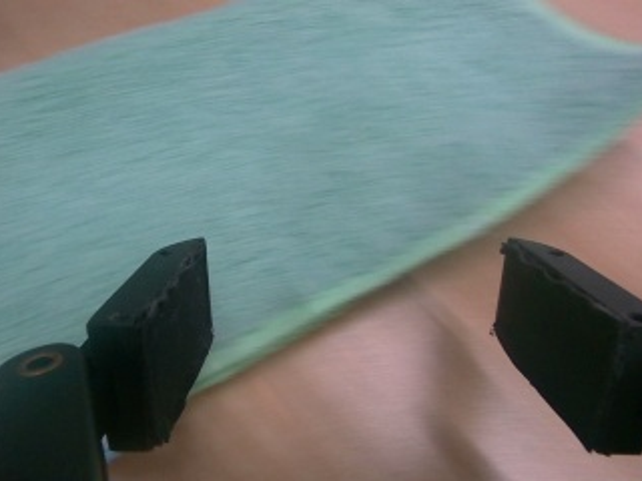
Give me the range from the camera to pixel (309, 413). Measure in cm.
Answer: 11.2cm
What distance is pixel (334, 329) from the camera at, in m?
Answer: 0.123m
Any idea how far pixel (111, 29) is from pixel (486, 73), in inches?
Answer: 6.1in
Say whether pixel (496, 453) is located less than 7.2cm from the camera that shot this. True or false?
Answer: false
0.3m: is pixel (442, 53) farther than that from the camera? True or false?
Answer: false
